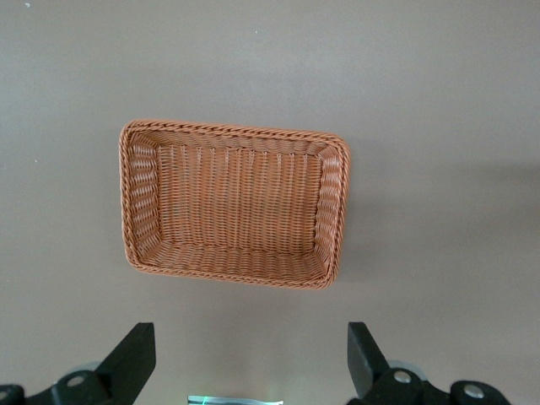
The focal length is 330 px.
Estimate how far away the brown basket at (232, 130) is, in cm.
48.6
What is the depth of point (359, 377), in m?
0.129
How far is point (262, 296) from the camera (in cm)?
59.1
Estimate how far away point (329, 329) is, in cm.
60.4
